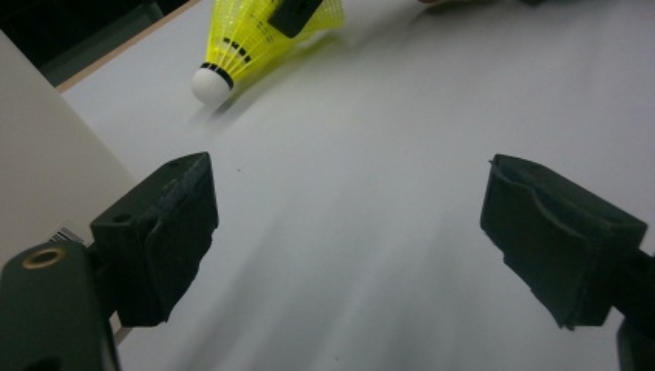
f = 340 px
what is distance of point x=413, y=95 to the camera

~22.2 centimetres

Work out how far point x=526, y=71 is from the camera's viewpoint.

~21.1 centimetres

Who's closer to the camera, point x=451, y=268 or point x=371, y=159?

point x=451, y=268

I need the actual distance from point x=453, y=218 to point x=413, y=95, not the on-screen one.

~10.1 centimetres

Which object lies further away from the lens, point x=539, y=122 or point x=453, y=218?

point x=539, y=122

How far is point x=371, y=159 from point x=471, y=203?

~5.9 centimetres

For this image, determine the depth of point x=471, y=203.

~15.7 centimetres

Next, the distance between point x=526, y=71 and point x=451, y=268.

~14.8 centimetres

